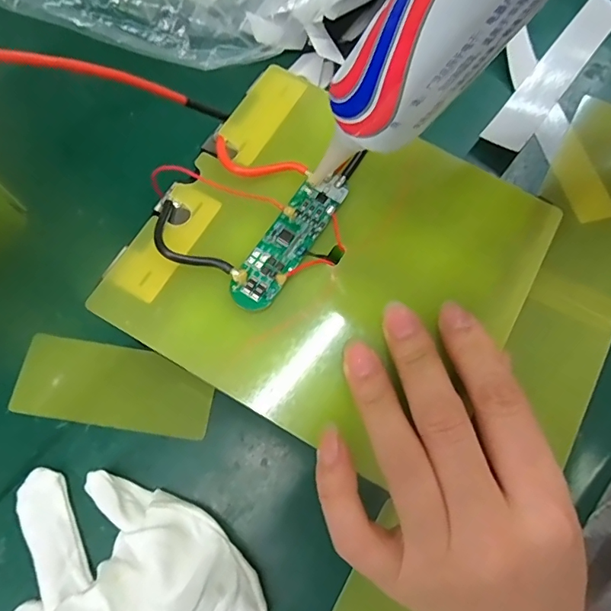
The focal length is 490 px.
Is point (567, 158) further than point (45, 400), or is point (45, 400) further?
point (567, 158)

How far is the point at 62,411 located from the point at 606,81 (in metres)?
0.383

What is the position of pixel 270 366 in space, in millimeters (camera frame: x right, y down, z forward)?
(-13, 22, 177)

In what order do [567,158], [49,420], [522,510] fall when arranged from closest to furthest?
1. [522,510]
2. [49,420]
3. [567,158]

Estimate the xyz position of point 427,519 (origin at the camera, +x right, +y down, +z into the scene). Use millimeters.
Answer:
(37, 66, 150)

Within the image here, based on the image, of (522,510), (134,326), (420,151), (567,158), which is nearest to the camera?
(522,510)

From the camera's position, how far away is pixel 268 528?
0.228 m

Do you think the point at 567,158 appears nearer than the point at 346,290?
No

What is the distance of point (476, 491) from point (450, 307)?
0.212 ft

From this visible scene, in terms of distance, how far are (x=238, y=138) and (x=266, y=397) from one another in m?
0.110

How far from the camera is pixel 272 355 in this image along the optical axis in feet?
0.584

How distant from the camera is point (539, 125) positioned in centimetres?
30.1

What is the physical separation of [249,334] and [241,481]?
0.091 meters

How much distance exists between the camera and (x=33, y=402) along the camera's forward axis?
0.241m

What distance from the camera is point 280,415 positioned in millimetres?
171

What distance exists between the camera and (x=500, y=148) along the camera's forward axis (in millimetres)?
287

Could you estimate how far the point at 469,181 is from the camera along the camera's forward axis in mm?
206

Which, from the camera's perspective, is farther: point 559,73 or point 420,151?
point 559,73

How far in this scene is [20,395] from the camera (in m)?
0.242

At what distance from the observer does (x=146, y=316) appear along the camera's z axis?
18.1 centimetres

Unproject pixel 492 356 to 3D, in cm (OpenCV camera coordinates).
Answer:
(6.4, 1.8, 16.6)

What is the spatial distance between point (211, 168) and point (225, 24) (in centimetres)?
16.0
